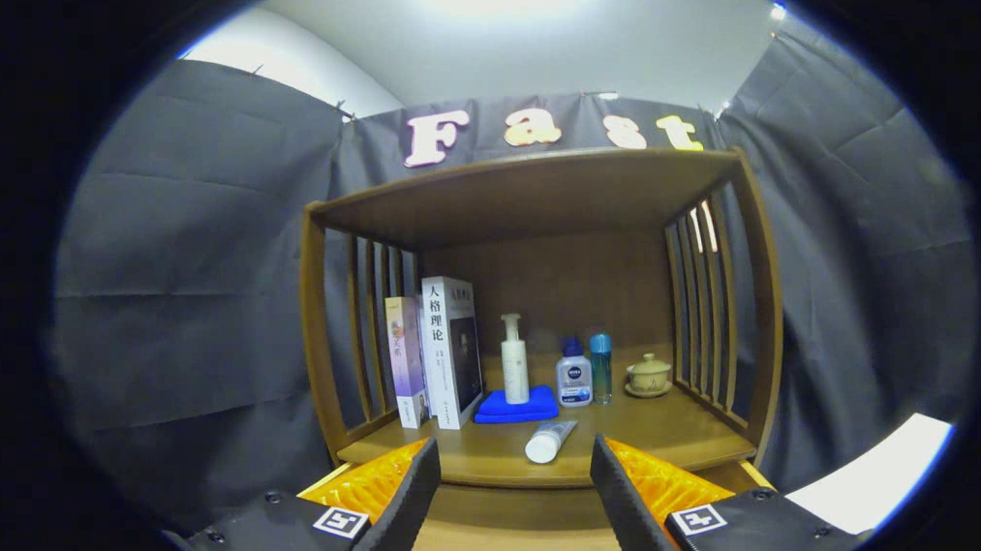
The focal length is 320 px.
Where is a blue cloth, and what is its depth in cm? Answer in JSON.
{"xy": [497, 413], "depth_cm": 48.5}
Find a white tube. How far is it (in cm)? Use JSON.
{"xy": [544, 443], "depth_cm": 33.0}
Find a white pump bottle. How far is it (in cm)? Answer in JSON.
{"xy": [509, 347], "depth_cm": 54.5}
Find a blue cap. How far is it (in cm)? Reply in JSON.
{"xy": [600, 342], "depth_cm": 52.2}
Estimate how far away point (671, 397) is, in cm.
51.0
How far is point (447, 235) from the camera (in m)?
0.562
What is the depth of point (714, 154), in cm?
26.9
